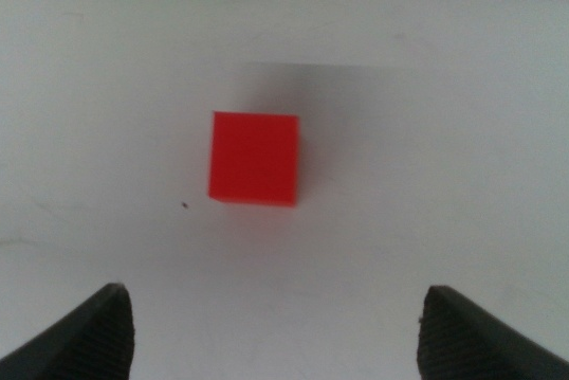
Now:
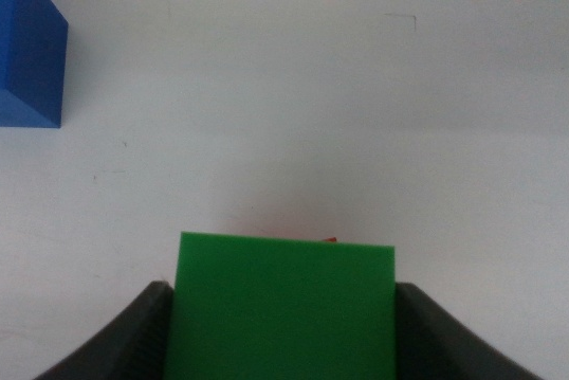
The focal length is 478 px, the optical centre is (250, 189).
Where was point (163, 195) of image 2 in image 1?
out of view
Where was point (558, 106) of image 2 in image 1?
[176, 71]
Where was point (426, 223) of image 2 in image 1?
[84, 147]
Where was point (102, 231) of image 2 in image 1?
out of view
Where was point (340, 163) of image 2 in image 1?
[33, 108]
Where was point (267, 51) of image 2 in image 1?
out of view
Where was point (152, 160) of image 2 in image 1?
out of view
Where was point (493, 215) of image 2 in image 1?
[126, 142]
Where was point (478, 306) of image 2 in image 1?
[111, 199]
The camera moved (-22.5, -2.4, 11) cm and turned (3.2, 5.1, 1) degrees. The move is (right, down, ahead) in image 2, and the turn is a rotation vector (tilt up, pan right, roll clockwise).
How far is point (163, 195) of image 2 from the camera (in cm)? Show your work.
Same point in image 1: out of view, so can't triangulate
Depth by eye ≈ 21.6 cm
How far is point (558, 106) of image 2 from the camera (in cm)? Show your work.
Same point in image 1: (176, 71)
Lens distortion: small
Without the rotation = (176, 71) rotated by (-3.2, -5.1, -1) degrees = (131, 99)
Parallax in x = 131 - 558 = -427 px
Pixels from centre = 131 - 250 = -119 px
Depth = (focal length × move right - pixels from centre × move ahead) / parallax = (478 × (-22.5) - (-119) × 11) / (-427) = (-10755 - (-1309)) / (-427) = -9446 / (-427) = 22.1 cm
